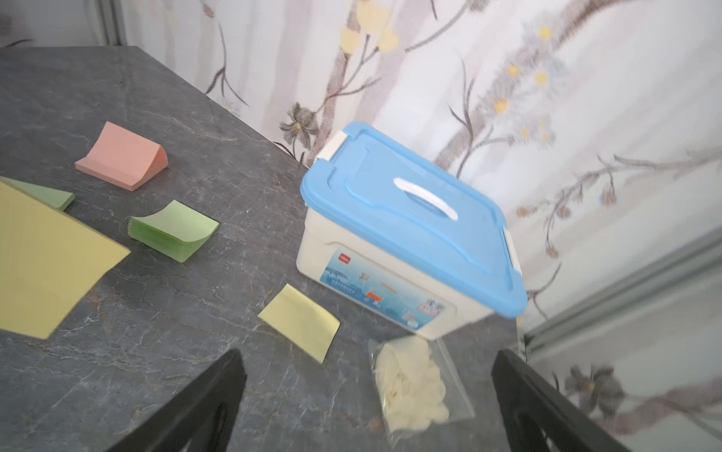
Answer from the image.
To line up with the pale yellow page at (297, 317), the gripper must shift left.
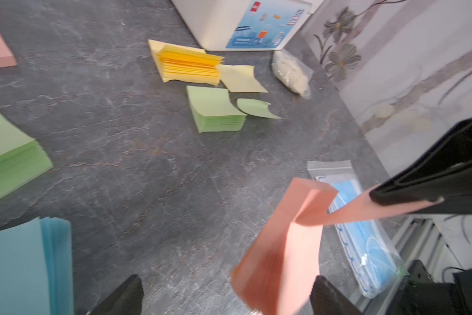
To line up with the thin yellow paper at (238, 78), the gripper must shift right.
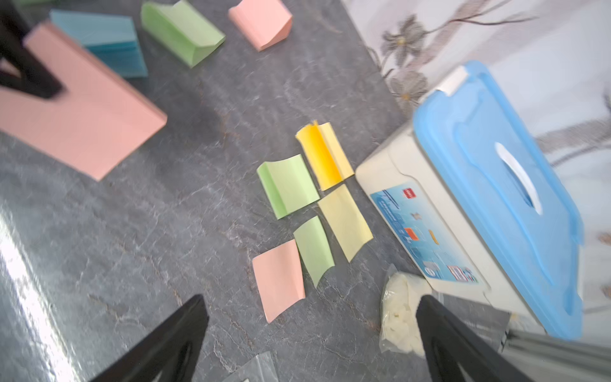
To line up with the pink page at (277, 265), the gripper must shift left.
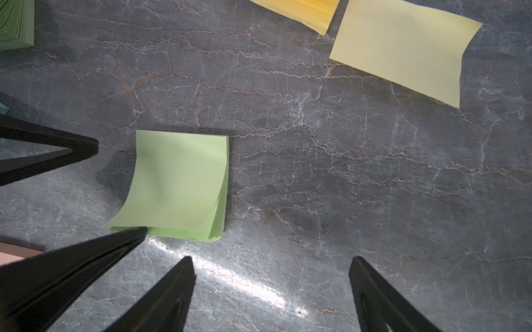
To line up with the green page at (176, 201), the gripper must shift left.
